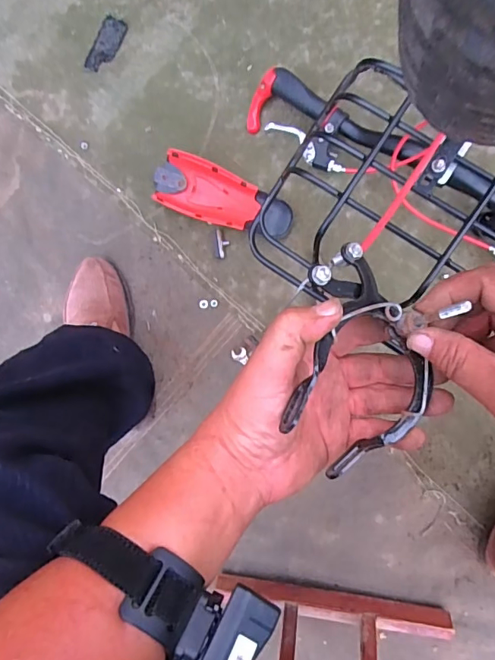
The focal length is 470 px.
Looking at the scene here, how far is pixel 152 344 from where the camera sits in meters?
0.71

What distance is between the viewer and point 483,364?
0.834ft

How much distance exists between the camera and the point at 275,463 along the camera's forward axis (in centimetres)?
28.4

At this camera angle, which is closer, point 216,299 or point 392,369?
point 392,369

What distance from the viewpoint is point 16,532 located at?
26.7 cm

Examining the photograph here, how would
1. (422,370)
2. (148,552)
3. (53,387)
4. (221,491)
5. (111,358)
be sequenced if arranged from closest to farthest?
(148,552)
(221,491)
(422,370)
(53,387)
(111,358)

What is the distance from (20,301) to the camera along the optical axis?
28.81 inches

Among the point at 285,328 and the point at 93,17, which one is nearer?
the point at 285,328

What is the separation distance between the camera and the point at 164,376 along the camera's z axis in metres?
0.71

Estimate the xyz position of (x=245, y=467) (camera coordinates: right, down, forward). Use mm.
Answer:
(-1, 80, 275)

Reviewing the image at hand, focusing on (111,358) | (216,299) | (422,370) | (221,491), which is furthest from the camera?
(216,299)

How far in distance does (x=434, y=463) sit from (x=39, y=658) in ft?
1.84

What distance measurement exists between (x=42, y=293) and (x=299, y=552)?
54.1 centimetres

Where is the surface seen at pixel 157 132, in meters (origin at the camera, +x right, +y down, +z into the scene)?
(-0.132, -0.290, 0.696)

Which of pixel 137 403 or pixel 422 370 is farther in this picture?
pixel 137 403

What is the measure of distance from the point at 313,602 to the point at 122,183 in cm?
65.2

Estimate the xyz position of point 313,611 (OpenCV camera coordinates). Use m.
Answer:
(0.088, 0.379, 0.638)

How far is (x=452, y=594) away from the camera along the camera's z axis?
2.060ft

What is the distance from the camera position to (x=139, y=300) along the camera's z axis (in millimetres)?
705

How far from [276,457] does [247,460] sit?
2.0 centimetres

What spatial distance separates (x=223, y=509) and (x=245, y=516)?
0.02 meters

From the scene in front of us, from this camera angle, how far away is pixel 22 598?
23.4cm

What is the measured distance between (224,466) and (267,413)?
0.133 ft
